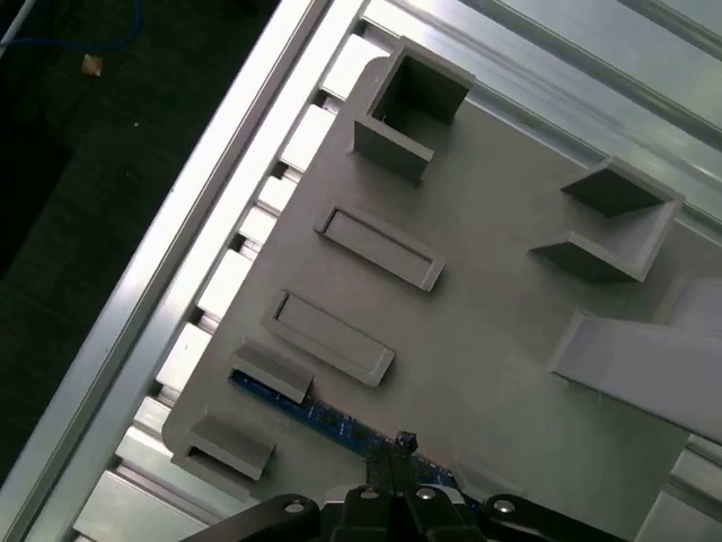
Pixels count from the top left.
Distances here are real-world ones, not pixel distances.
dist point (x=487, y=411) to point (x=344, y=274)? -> Approx. 3.6 inches.
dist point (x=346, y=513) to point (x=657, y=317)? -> Approx. 7.1 inches.
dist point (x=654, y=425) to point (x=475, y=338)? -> Approx. 3.8 inches.
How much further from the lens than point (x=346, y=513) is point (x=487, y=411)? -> Approx. 4.2 inches.
